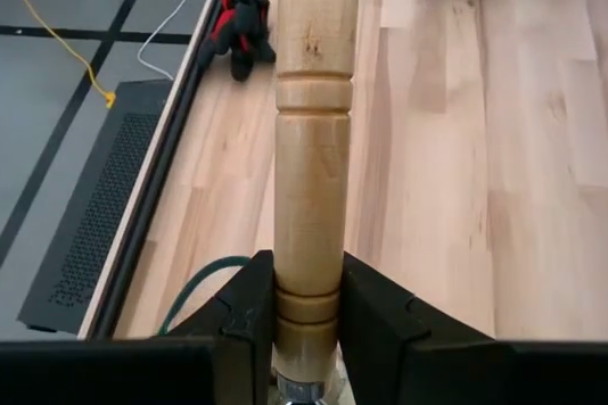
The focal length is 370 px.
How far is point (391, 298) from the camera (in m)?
0.073
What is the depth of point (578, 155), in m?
0.422
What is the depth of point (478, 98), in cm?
47.0
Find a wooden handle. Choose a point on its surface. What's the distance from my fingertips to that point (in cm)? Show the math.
Where the fingertips would meet: pixel (304, 271), depth ≈ 11.0 cm
Wooden handle: pixel (317, 21), depth ≈ 7.5 cm
Forward = object depth - fingertip depth = 7.5 - 11.0 = -3.5 cm
Right of the fingertips ≈ -0.1 cm
Down from the fingertips ≈ -5.7 cm
Straight-line distance = √(forward² + right² + down²) = √((-3.5)² + (-0.1)² + (-5.7)²) = 6.7 cm
